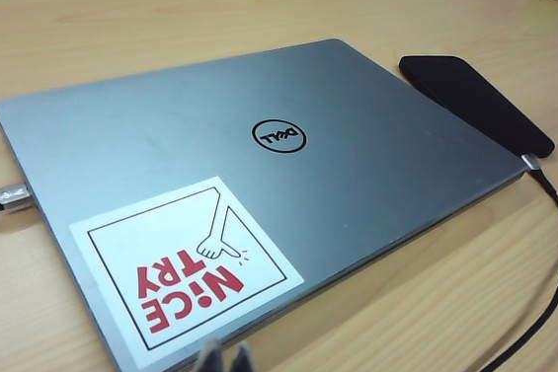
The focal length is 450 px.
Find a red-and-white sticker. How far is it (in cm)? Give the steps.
Location: (180, 261)
Endpoints: (104, 297), (255, 222)
Apparent size = √((255 - 104)² + (297 - 222)²) = 169 px
Actual size ≈ 8.8 cm
Distance from the camera = focal length · actual size / apparent size = 450 · 8.8 / 169 = 23.4 cm
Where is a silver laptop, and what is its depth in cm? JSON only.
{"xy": [210, 192], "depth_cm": 27.1}
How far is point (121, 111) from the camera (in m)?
0.317
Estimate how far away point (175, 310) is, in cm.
21.0
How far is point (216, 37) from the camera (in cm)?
47.9
